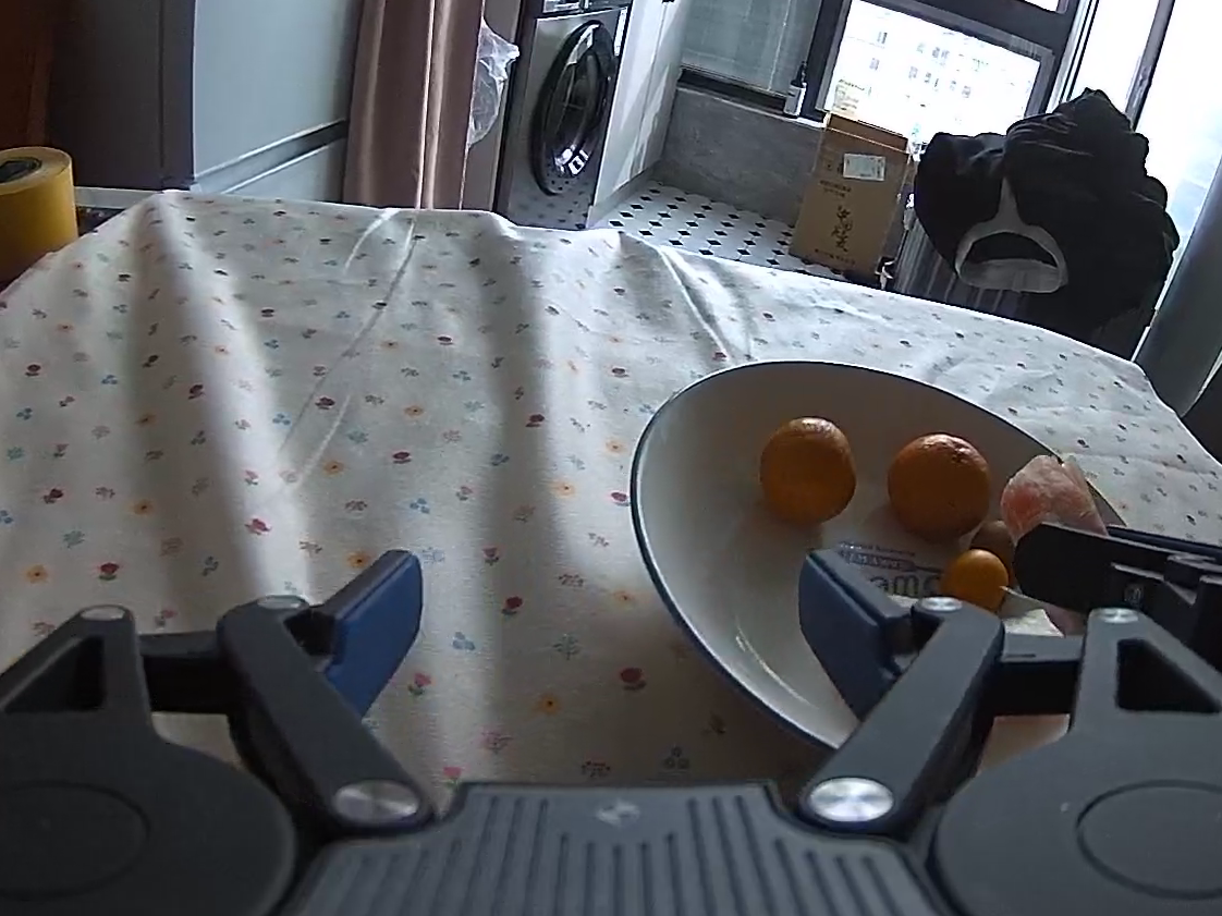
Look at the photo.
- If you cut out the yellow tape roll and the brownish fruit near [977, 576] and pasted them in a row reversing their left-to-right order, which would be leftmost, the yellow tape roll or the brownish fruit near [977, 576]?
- the brownish fruit
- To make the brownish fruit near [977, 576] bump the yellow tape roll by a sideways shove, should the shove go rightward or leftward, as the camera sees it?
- leftward
